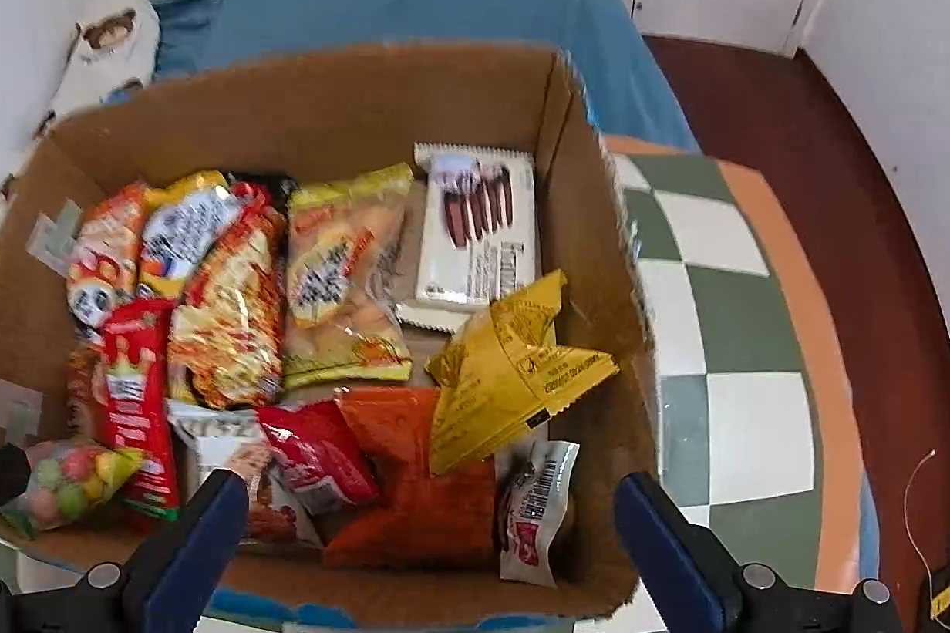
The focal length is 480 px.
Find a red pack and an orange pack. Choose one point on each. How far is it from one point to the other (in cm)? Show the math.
Red pack: at (318, 452), depth ≈ 21.5 cm
Orange pack: at (426, 490), depth ≈ 20.3 cm
Gap across the image ≈ 5.2 cm
Depth gap = 21.5 − 20.3 = 1.2 cm
Total distance = √(gap across the image² + depth gap²) = √(5.2² + 1.2²) = 5.3 cm
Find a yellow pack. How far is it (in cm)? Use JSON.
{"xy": [510, 359], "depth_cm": 18.6}
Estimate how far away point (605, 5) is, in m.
0.771
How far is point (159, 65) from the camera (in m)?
0.950
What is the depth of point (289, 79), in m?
0.223
